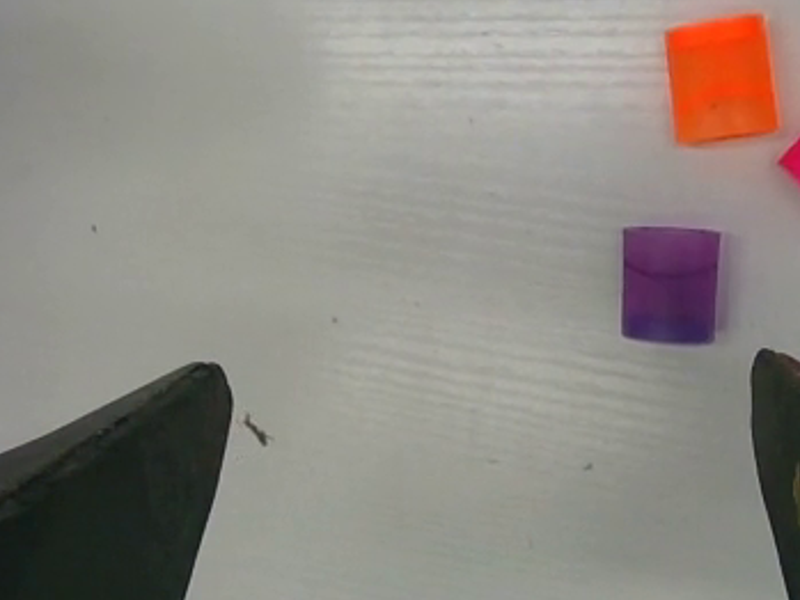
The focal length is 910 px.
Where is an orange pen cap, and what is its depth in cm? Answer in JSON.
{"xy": [725, 97], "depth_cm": 23.2}
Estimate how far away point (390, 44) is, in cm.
27.1
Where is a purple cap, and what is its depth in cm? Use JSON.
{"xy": [668, 301], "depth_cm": 24.2}
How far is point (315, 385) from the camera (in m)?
0.294
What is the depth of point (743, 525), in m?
0.254
